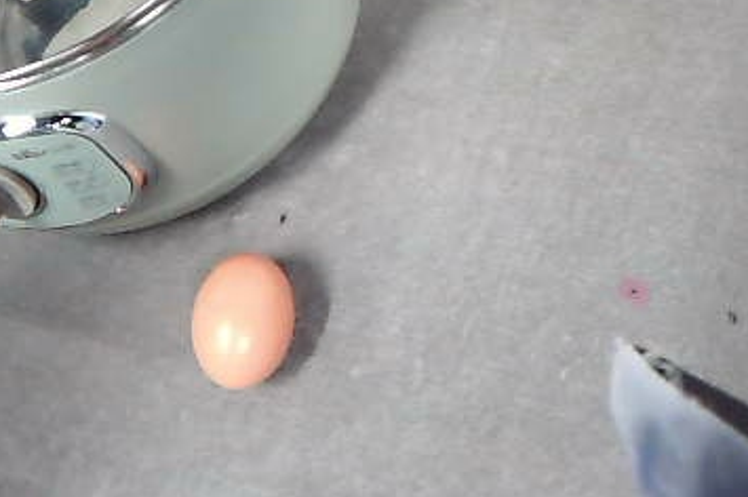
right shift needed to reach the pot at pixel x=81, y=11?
No
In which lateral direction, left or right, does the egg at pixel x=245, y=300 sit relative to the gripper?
Confirmed: left.
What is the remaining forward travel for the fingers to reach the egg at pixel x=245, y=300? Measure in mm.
Around 230 mm to go.
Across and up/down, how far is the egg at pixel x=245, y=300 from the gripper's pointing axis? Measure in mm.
It's 27 mm to the left and 114 mm down.
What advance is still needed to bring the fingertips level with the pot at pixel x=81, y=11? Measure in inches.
About 15.2 in.
